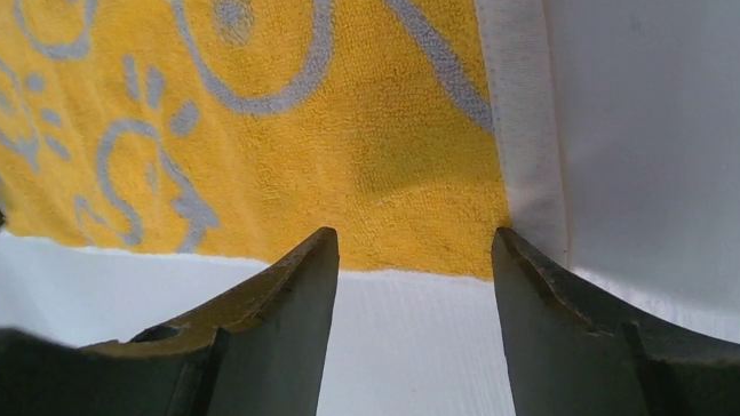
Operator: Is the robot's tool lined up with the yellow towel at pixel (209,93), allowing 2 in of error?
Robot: No
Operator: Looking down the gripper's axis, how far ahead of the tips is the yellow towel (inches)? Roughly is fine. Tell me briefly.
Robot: Estimated 3 in.
